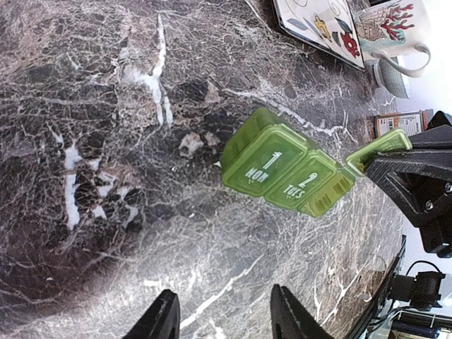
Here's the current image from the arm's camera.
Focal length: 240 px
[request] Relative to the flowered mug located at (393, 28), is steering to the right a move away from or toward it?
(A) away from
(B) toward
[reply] B
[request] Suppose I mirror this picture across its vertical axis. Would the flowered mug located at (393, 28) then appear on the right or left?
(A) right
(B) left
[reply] B
